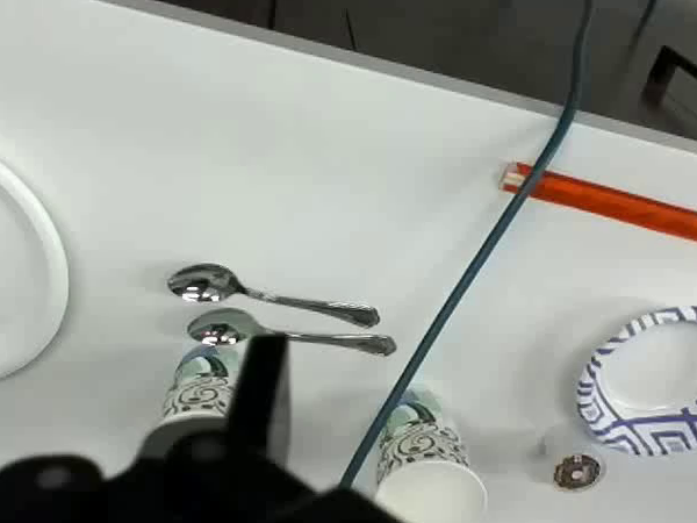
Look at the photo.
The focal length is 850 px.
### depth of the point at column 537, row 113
Around 61.3 cm

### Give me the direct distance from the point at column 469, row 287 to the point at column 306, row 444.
Around 20.8 cm

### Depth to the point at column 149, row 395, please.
Around 71.8 cm

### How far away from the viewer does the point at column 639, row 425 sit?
Around 72.9 cm

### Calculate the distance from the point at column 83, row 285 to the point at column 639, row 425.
Around 47.8 cm

